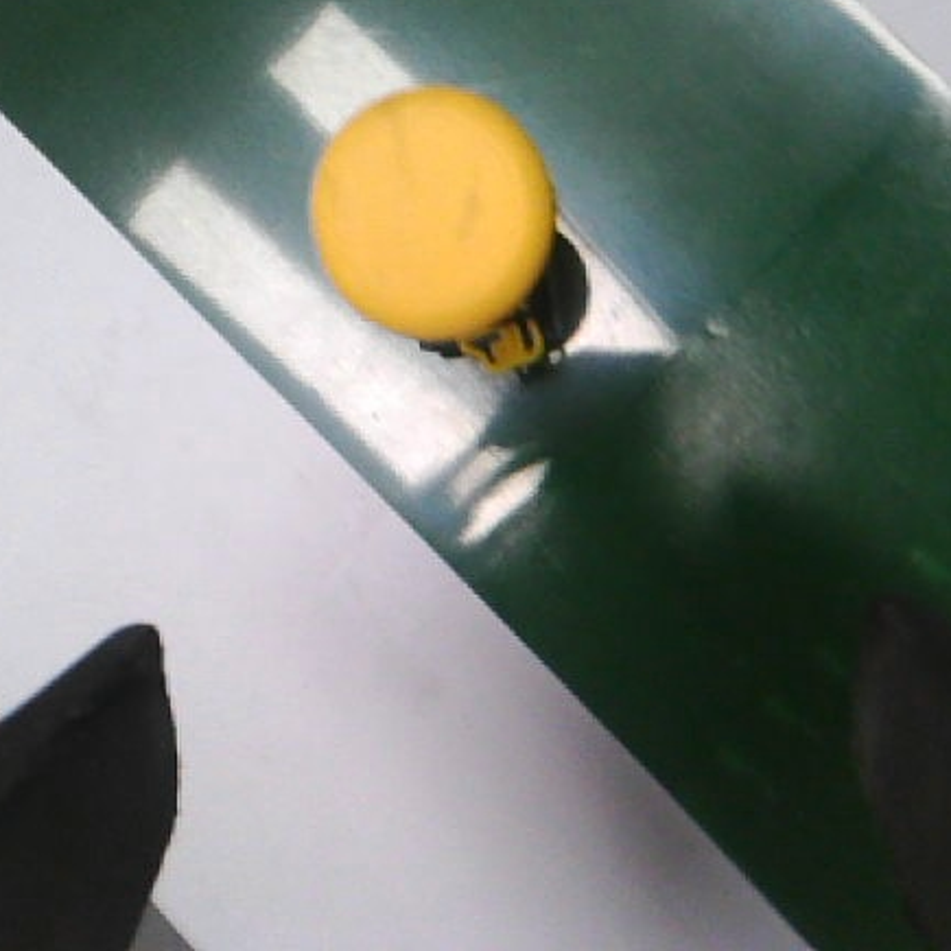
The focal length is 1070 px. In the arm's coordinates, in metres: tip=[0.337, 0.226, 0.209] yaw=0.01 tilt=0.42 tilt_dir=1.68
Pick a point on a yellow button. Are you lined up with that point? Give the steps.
Yellow button: at (433, 186)
Spot straight below the gripper: (551, 575)
Error right in the picture ≈ -0.013 m
Error up in the picture ≈ 0.064 m
Picture right, in the arm's axes = (cos(yaw), sin(yaw)) = (cos(0.01), sin(0.01)) = (1.000, 0.010)
Picture up, in the arm's axes = (-sin(yaw), cos(yaw)) = (-0.010, 1.000)
Move = error right · picture right + error up · picture up = -0.013 · (1.000, 0.010) + 0.064 · (-0.010, 1.000) = (-0.014, 0.064) m
New position = tip + move = (0.337, 0.226) + (-0.014, 0.064) = (0.323, 0.290) m
Distance to move = √((-0.014)² + 0.064²) = 0.066 m
Lined up (within 0.02 m)? 0.066 ≥ 0.02, so no
